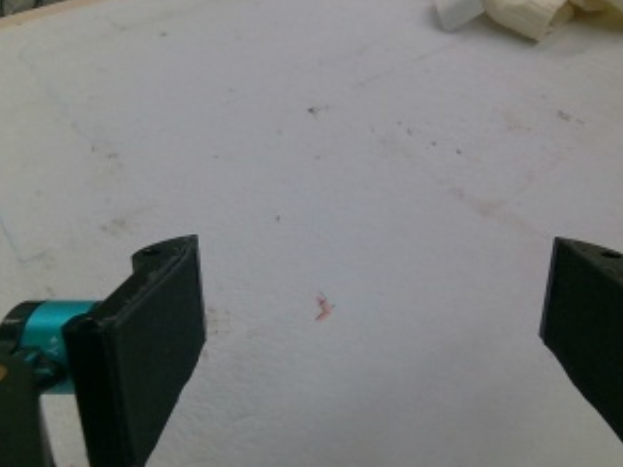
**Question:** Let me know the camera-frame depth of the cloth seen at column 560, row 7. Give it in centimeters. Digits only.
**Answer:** 30.6

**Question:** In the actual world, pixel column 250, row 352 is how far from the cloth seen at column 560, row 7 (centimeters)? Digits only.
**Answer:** 30.4

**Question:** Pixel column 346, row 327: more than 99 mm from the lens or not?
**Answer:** Yep.

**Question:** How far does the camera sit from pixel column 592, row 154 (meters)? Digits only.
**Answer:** 0.241

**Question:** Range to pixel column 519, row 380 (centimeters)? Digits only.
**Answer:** 16.1

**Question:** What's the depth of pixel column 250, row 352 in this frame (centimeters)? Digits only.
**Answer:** 17.4

